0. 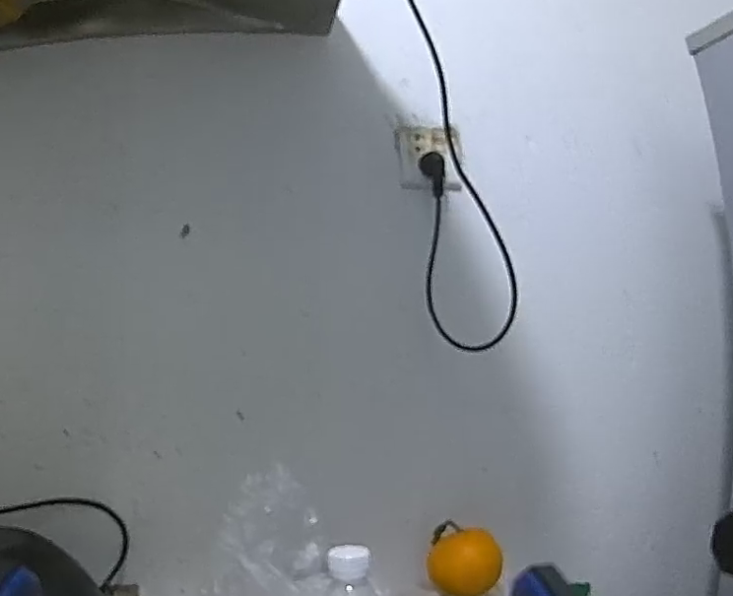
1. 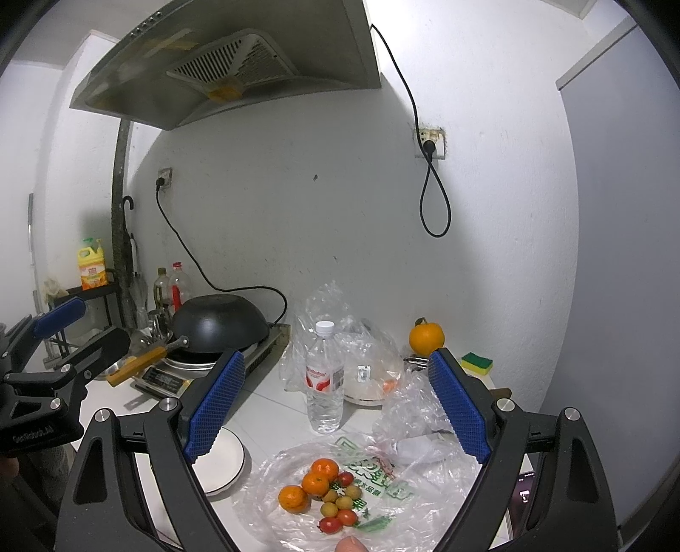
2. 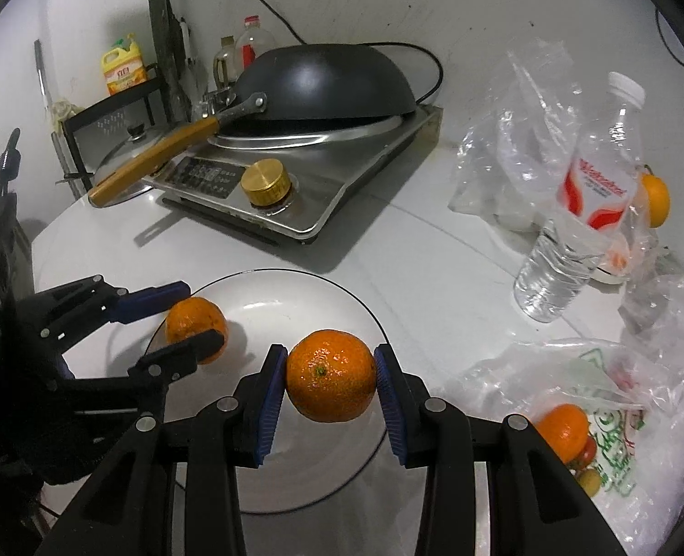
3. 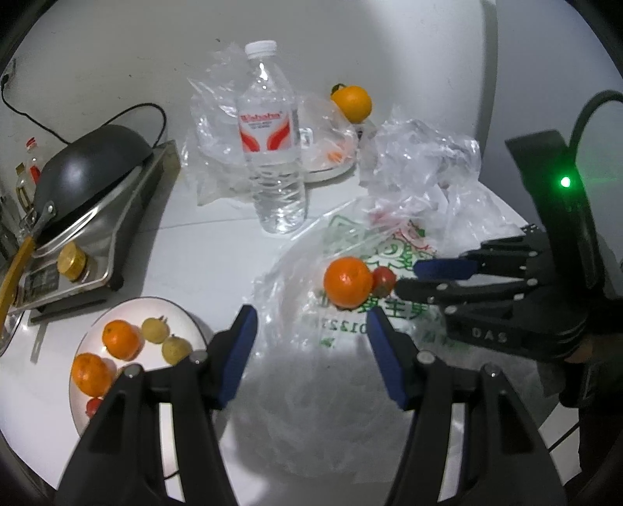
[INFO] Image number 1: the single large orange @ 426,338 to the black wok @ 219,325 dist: 525 mm
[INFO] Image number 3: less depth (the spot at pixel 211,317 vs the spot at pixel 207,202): The spot at pixel 211,317
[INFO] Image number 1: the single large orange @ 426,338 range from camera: 625 mm
